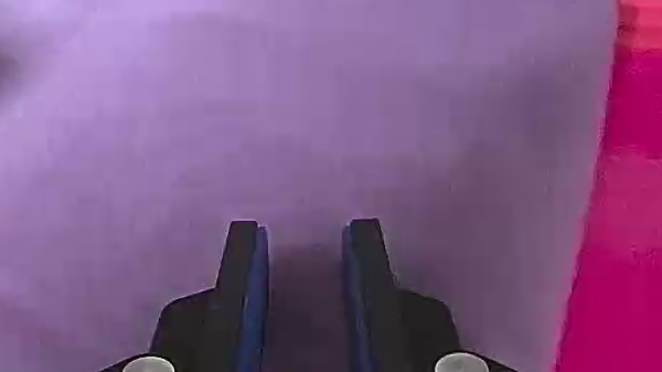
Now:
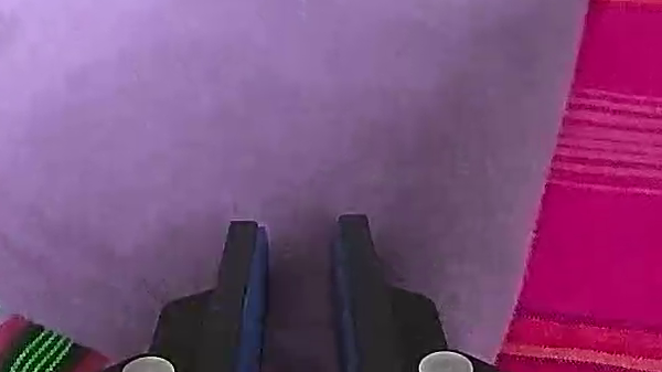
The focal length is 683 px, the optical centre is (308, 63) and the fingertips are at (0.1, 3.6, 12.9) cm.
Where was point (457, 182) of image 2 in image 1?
[481, 265]
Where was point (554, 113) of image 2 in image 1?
[582, 181]
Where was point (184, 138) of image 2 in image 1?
[186, 215]
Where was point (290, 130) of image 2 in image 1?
[305, 195]
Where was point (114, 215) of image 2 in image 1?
[119, 287]
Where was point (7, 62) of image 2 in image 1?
[6, 108]
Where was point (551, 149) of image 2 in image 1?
[576, 223]
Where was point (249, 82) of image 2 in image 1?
[255, 152]
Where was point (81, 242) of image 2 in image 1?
[86, 312]
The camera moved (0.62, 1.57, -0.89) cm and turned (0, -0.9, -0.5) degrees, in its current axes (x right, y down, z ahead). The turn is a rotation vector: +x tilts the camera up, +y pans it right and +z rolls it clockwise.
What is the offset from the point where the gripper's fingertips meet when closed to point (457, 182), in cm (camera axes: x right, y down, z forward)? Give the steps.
Same point in image 1: (481, 265)
Lens distortion: too large to triangulate
Depth by eye ≈ 13.5 cm
Right of the camera = (x − centre x) × depth / focal length = (457 − 308) × 13.5 / 683 = 2.9 cm
Down from the camera = (y − centre y) × depth / focal length = (182 − 63) × 13.5 / 683 = 2.4 cm
Offset = (right, down, depth) − fingertips = (2.9, 2.4, 13.5) − (0.1, 3.6, 12.9) = (2.8, -1.2, 0.6) cm
Would closing now pinch that exact spot? maybe
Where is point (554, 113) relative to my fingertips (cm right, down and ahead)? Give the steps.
Same point in image 1: (582, 181)
Lens distortion: too large to triangulate
Depth by eye ≈ 15.0 cm
Right of the camera ≈ 5.7 cm
Down from the camera ≈ 1.1 cm
Offset = (right, down, depth) − fingertips = (5.7, 1.1, 15.0) − (0.1, 3.6, 12.9) = (5.6, -2.5, 2.1) cm
Would closing now pinch that exact spot? no
